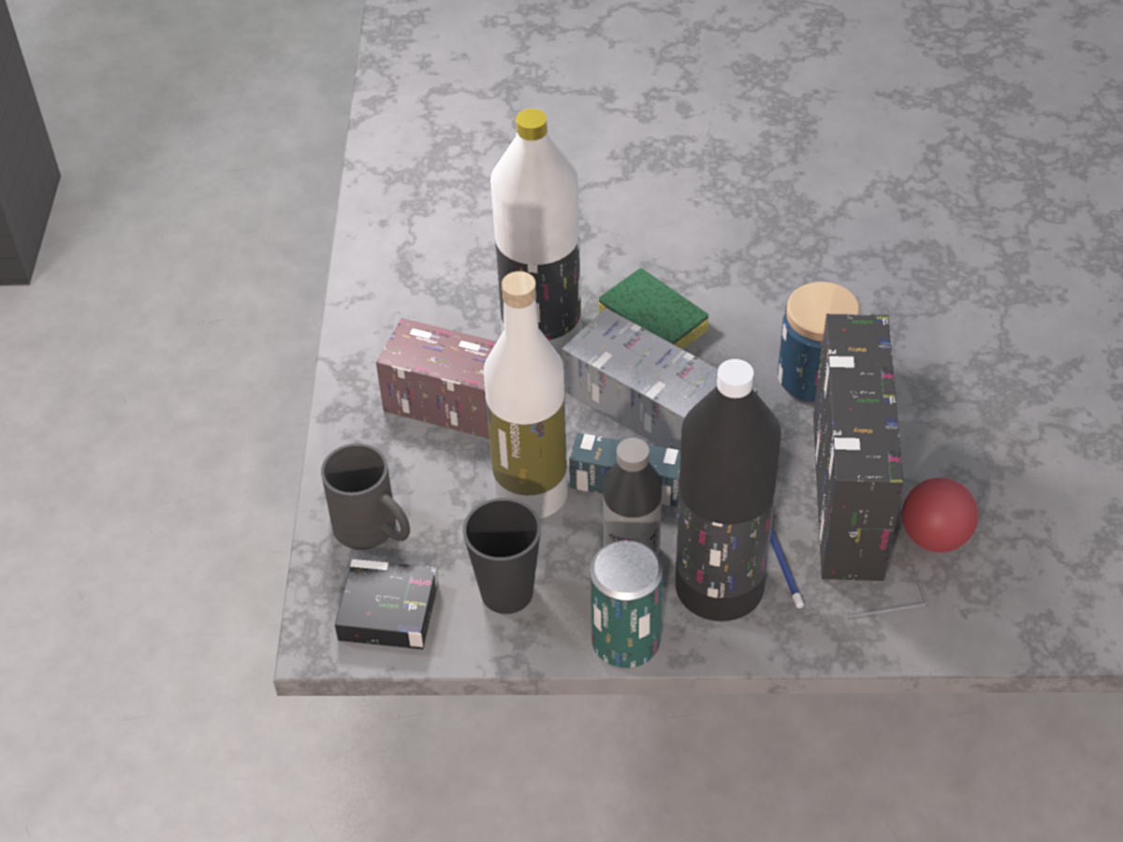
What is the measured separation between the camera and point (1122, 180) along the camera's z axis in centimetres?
210.8

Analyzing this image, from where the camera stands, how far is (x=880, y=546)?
1.696 m

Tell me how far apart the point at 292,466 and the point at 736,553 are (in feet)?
3.946

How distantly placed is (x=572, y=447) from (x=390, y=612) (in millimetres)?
285

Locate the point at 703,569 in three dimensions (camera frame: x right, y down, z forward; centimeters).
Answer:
(13.3, 13.9, 165.7)

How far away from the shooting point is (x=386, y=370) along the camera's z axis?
1.843m

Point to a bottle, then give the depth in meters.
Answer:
[540, 225], 1.778 meters

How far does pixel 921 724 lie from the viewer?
2.371m

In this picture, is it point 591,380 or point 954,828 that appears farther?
point 954,828

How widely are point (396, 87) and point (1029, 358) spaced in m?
0.867

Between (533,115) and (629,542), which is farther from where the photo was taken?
(533,115)

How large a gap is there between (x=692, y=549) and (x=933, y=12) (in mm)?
1014

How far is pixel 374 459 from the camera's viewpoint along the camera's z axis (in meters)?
1.761

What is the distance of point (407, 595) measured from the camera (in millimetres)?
1708

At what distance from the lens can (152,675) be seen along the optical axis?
2.452m

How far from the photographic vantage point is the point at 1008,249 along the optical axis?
2.036 metres

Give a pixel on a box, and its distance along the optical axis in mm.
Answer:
(435, 376), 1824 mm

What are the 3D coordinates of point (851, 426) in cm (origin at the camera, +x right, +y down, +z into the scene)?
(27.2, 0.5, 166.5)

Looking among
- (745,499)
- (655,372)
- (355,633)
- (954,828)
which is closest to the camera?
(745,499)
